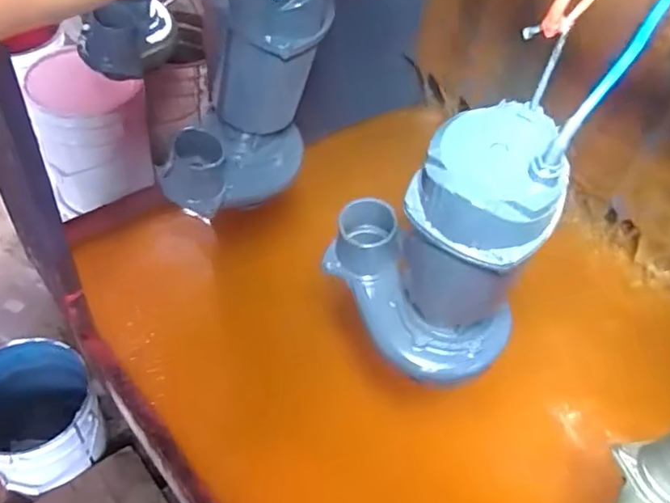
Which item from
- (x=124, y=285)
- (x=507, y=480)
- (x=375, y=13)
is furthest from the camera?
(x=375, y=13)

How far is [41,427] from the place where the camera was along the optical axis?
137.2 cm

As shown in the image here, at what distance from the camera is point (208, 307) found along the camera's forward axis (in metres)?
1.308

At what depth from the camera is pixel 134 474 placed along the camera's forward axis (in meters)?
1.510

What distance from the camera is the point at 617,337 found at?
61.10 inches

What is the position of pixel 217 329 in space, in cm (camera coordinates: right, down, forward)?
(-25.4, 17.0, 129.5)

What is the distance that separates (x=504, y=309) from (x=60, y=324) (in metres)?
1.577

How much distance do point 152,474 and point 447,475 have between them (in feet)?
2.554

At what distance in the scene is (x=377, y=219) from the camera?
783mm

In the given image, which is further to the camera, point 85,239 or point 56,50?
point 56,50

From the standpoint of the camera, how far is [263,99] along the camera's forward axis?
2.814 ft

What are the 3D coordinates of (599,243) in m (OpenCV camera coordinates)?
(0.716, -0.020, 1.683)

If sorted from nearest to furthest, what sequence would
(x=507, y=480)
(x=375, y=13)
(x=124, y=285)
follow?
(x=507, y=480) < (x=124, y=285) < (x=375, y=13)

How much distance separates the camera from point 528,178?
51.3 cm

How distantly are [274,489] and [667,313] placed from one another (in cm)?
110.3

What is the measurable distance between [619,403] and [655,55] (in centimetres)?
76.0

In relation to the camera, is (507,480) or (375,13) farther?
(375,13)

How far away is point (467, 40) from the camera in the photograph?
1643 millimetres

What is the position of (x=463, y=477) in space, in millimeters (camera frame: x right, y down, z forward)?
(256, 454, 1201)

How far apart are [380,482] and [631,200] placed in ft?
2.742

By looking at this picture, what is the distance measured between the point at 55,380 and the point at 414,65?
4.082 ft

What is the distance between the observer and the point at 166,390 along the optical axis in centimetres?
126.0
